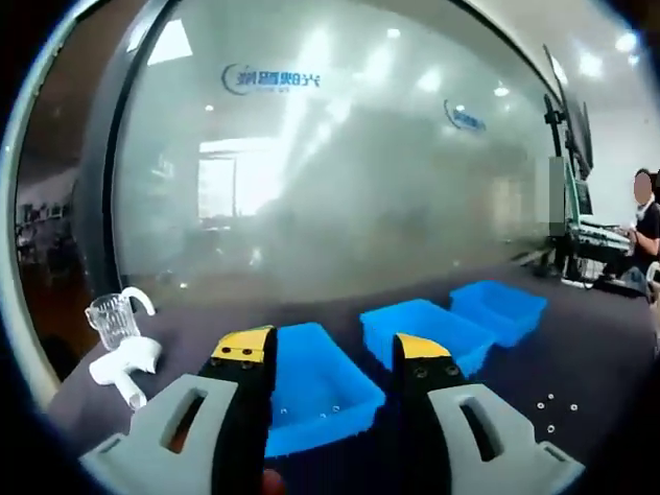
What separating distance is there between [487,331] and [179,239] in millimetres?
573

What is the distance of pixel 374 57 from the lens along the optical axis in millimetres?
444

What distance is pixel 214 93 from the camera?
0.36m

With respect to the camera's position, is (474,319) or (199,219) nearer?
(474,319)

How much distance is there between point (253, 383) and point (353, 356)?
250 millimetres

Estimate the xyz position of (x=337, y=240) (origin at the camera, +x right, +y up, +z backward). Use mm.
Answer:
(18, 16, -510)

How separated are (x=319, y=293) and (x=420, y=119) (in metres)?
0.55

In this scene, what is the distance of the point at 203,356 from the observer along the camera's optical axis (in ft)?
0.85

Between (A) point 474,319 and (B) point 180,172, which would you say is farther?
(B) point 180,172

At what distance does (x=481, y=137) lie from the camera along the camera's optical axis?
603 mm

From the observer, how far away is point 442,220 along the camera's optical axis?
59.4 centimetres

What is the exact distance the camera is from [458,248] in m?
0.64

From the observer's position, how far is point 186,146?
0.37m

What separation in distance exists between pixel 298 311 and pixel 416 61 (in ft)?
2.62

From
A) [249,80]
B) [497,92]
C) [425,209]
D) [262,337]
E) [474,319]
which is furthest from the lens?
[497,92]

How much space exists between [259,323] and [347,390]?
238 millimetres

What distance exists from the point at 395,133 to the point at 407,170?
10.5 cm

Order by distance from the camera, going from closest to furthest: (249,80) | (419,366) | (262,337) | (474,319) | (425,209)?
(419,366) → (262,337) → (474,319) → (249,80) → (425,209)

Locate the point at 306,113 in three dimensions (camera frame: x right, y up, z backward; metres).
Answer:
(-0.056, 0.301, -0.433)

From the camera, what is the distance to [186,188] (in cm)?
39.0

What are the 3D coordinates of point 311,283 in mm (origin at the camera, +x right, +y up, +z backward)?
(-43, -84, -511)

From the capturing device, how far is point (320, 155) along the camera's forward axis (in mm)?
461

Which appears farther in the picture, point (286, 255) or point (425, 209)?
point (425, 209)
